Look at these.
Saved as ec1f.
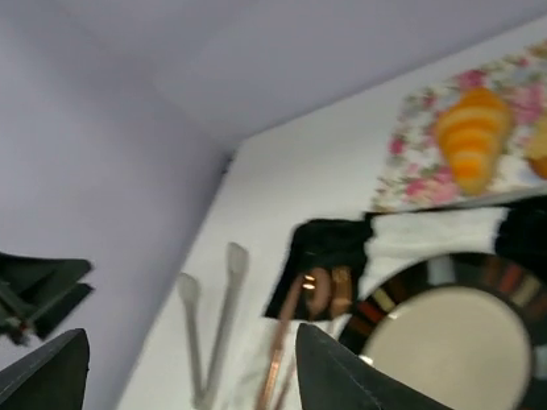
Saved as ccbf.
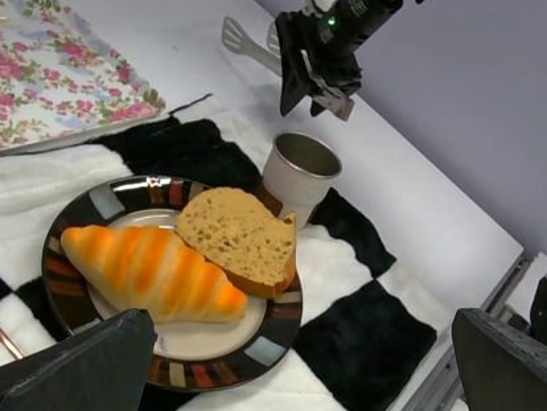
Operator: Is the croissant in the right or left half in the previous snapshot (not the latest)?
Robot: Right.
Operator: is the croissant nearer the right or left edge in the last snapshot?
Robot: Left.
